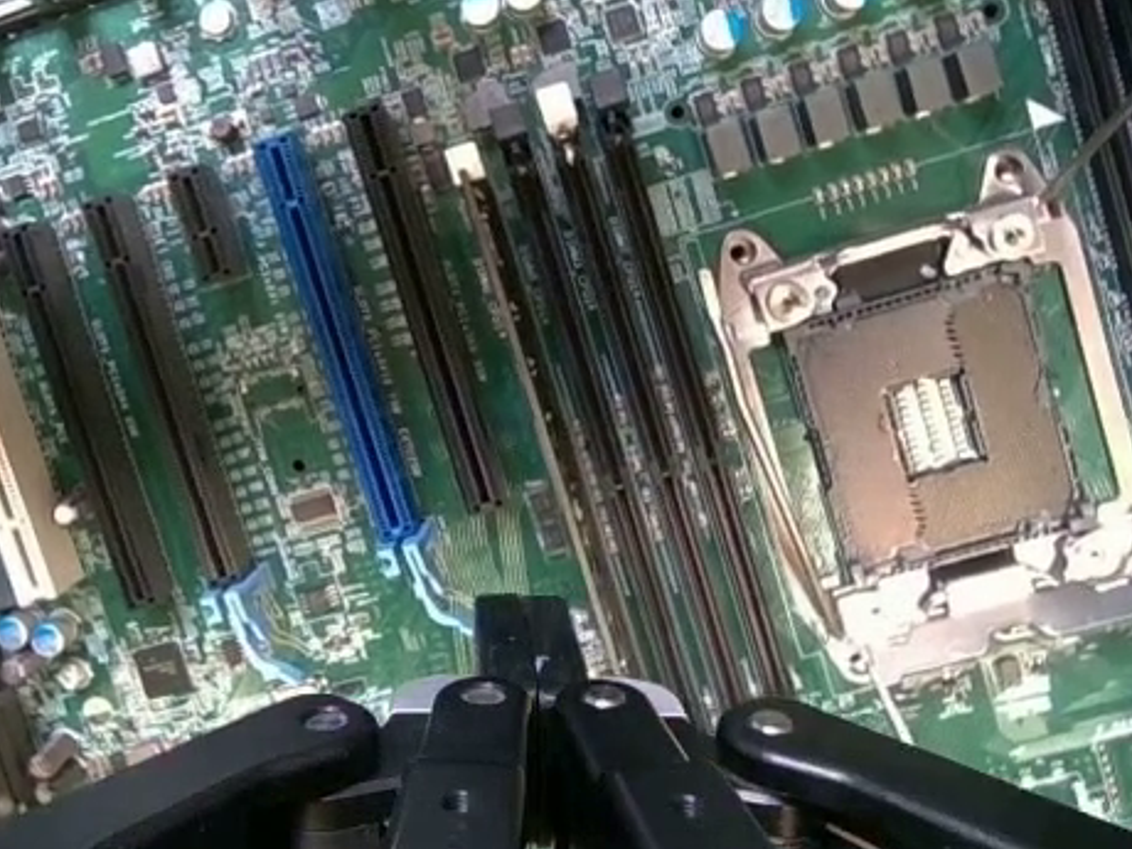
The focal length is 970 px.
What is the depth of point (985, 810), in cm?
8.7
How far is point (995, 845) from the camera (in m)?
0.082
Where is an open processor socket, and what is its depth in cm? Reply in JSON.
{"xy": [928, 426], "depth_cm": 20.6}
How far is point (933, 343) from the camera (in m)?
0.203
